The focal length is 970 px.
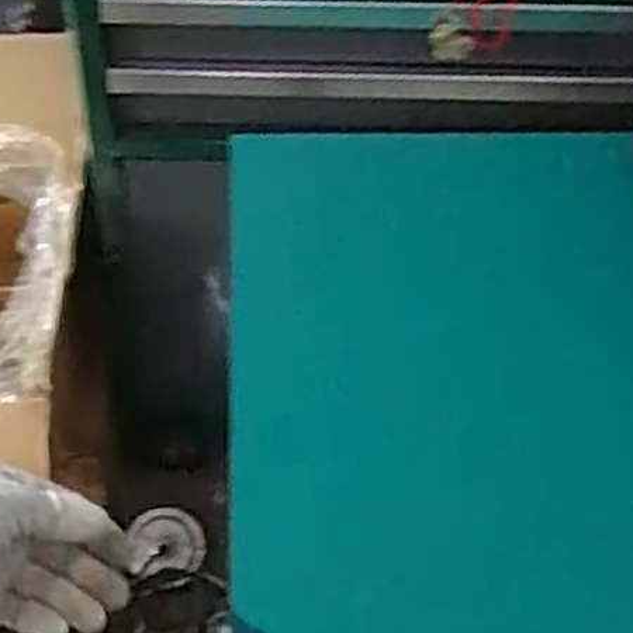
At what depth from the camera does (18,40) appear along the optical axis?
4.045 feet

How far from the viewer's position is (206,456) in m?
1.401

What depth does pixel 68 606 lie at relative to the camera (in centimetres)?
51.1

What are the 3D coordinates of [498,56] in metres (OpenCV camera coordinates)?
(0.170, -0.244, 0.908)

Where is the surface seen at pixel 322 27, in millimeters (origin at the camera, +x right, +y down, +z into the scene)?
(5, -267, 882)

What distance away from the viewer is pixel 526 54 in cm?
91.1

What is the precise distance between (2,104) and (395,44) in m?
0.604

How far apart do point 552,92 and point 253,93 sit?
0.969 ft

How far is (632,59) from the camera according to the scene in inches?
36.90

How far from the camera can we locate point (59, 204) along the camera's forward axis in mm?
1262

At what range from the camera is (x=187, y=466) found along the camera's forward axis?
4.629 ft

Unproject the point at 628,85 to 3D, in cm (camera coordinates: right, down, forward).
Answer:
(30.7, -23.0, 96.6)

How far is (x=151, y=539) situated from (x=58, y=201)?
0.465m

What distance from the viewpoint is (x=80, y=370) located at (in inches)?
53.52

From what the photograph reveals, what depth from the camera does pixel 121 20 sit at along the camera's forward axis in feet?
2.861

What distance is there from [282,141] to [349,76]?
0.402ft
